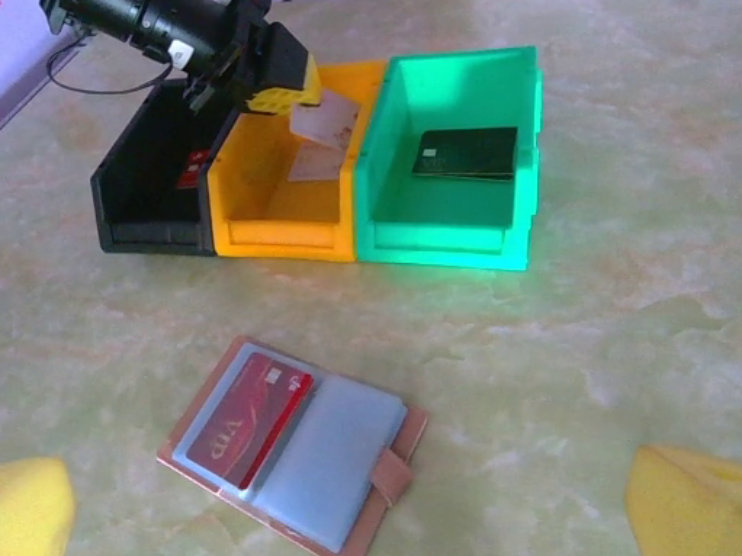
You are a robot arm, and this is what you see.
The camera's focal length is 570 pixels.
**Question:** Does the red credit card near (x=257, y=405) appear somewhere other than right of the photo's centre?
**Answer:** yes

**Question:** Which way would you flick the dark card near (x=481, y=154), left or right from the camera's view, to shrink its gap to the red credit card near (x=257, y=405)?
**Answer:** left

